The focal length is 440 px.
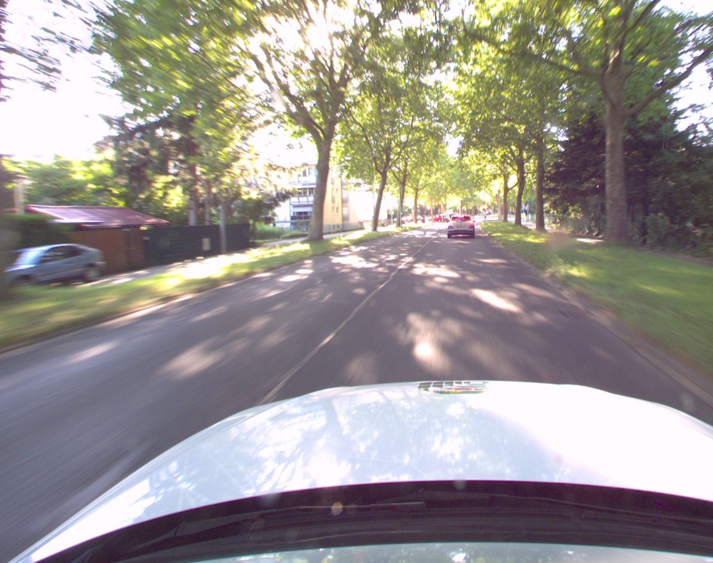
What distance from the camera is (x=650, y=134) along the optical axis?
67.3 feet

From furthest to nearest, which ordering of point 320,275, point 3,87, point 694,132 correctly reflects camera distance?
1. point 694,132
2. point 320,275
3. point 3,87

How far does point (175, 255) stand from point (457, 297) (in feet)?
64.8

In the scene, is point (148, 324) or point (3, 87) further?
point (3, 87)

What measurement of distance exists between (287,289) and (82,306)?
3.27 m

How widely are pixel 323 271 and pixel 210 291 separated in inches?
127

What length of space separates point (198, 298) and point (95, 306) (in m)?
1.57

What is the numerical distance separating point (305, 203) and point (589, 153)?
41.0m

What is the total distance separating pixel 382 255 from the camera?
55.5 ft

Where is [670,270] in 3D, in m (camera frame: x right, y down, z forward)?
(6.54, -0.14, 8.08)

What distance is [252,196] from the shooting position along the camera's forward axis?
33.1 m

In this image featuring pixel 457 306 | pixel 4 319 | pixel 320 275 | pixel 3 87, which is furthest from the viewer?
pixel 320 275

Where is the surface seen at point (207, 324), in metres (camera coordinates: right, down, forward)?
(-2.03, 0.55, 6.97)

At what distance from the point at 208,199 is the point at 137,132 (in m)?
7.27

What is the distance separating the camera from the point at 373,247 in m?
21.0

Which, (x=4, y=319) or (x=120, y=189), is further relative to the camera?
(x=120, y=189)

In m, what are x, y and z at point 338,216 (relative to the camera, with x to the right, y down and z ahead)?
(-2.39, -9.84, 67.86)

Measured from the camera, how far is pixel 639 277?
7592 mm

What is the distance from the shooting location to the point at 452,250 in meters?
17.9

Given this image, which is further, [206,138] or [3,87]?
[206,138]

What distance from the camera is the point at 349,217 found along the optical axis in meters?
69.8

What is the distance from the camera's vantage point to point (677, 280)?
278 inches

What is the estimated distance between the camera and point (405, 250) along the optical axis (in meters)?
18.3
